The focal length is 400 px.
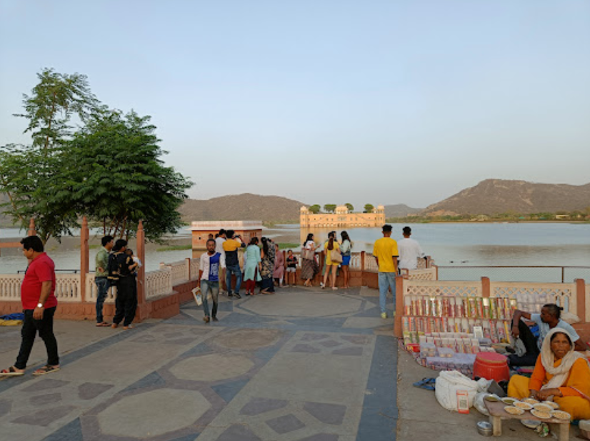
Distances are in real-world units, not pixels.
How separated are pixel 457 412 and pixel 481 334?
232 centimetres

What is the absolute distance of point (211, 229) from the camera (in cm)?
4725

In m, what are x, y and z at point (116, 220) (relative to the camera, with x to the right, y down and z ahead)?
(-7.73, 0.02, 17.25)

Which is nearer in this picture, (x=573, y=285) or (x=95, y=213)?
(x=573, y=285)

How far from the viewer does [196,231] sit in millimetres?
48375

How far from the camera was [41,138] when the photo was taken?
1806 centimetres

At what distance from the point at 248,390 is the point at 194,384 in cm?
70

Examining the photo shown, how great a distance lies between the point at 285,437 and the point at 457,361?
2.69 metres

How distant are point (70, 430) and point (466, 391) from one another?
3.83 meters

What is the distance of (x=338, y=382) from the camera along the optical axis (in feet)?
15.9

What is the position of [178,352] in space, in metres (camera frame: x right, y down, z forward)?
(-1.78, 2.02, 6.11)

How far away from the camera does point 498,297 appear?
6352mm

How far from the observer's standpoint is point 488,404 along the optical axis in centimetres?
365

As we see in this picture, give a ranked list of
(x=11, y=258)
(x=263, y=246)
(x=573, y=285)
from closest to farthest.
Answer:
(x=573, y=285) → (x=263, y=246) → (x=11, y=258)

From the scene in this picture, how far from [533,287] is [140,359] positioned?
614cm

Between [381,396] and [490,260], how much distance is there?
3436 centimetres

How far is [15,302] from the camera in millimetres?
8641

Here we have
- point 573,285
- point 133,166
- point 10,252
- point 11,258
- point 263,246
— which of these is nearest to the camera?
point 573,285

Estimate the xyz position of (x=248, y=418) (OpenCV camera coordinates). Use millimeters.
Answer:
(-459, 1945, 3902)

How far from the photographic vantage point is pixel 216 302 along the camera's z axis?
26.9 feet

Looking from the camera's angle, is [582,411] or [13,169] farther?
[13,169]

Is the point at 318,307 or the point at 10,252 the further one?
the point at 10,252

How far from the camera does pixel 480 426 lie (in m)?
3.57
